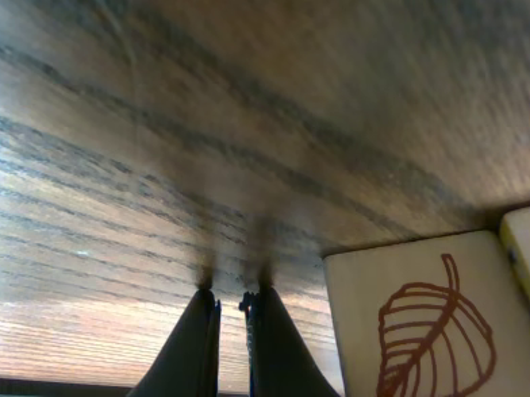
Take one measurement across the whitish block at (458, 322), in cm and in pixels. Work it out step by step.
Real size: about 2.7 cm
Endpoints: (338, 342), (527, 311)
Size in the image = sqrt((527 - 338)^2 + (342 - 311)^2) = 192 px
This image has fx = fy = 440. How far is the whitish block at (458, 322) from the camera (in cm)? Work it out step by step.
Distance = focal length * real size / size in the image = 440 * 2.7 / 192 = 6.2 cm
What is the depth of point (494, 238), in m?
0.070
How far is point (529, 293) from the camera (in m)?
0.062
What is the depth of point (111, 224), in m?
0.064
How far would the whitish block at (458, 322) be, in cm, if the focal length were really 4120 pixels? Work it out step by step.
Distance = focal length * real size / size in the image = 4120 * 2.7 / 192 = 57.9 cm
